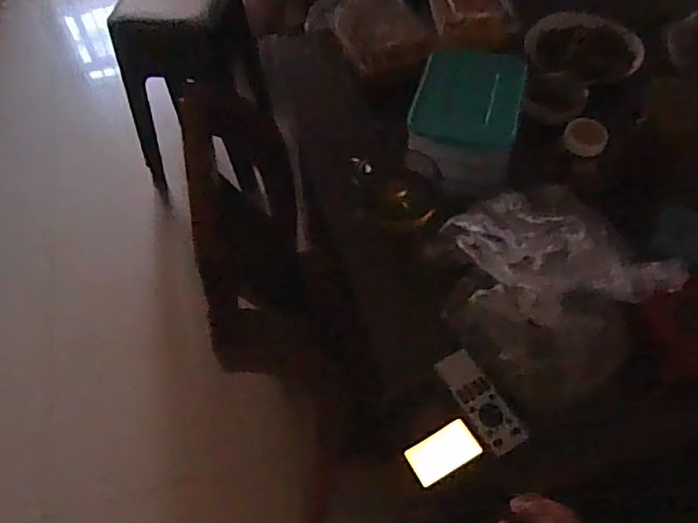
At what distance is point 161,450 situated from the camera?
1555 millimetres

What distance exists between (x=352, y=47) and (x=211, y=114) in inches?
33.82

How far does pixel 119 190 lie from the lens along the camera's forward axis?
2405 mm

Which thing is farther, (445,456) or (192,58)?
(192,58)

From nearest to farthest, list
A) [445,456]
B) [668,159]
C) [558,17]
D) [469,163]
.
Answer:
1. [445,456]
2. [469,163]
3. [668,159]
4. [558,17]

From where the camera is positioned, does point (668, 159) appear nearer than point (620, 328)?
No

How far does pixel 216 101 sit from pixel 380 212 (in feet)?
3.48

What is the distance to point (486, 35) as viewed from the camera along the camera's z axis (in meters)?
1.02

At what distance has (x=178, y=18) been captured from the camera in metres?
1.62

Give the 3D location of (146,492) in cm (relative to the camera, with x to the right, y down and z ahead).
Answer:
(-51.4, 58.9, 154.9)

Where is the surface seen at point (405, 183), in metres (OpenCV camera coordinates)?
(0.077, -0.106, 0.819)

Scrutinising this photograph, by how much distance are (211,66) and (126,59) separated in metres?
0.23

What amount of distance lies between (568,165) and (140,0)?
1.26 metres

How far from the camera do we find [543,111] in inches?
36.66

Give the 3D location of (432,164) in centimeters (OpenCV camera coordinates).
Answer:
(11.0, -12.8, 80.0)

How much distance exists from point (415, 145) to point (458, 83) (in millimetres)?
119

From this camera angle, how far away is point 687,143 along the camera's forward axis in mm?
863

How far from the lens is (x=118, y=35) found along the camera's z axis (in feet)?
5.29

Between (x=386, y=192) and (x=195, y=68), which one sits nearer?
(x=386, y=192)

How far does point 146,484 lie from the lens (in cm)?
155.5

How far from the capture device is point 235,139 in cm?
174.8

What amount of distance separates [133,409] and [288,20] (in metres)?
1.59

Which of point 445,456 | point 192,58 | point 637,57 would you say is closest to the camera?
point 445,456
